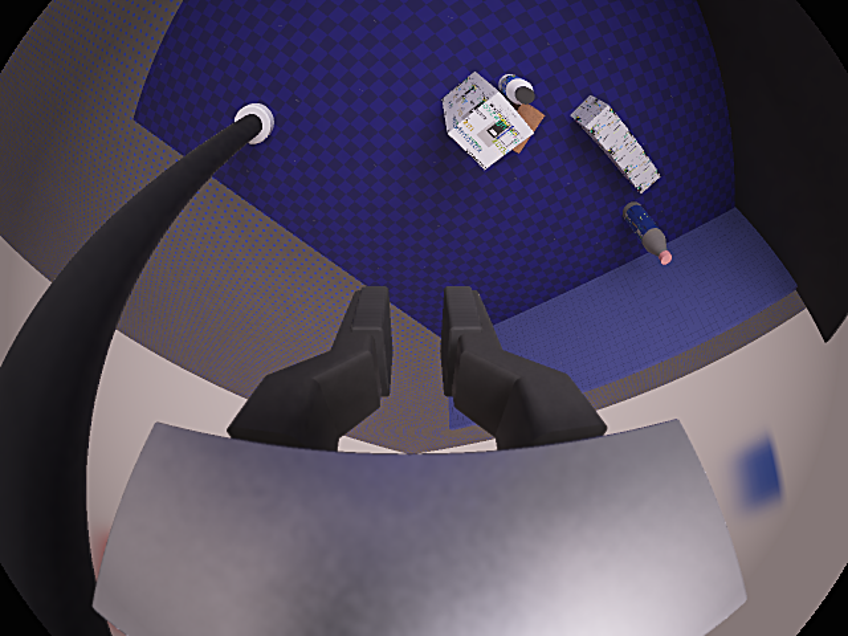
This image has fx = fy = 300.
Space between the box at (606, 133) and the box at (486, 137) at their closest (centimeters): 14.9 centimeters
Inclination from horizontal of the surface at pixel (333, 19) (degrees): 0 degrees
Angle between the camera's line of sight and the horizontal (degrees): 37 degrees
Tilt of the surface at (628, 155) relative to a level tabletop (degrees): 0 degrees
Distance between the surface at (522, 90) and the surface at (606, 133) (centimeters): 19.3 centimeters
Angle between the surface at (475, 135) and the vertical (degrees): 90 degrees
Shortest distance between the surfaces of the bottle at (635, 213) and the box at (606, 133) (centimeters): 8.1 centimeters
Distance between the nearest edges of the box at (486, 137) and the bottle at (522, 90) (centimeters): 1.0 centimeters
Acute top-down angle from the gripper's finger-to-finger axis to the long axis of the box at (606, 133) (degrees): 31 degrees
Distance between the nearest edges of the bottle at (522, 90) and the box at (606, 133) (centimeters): 11.5 centimeters
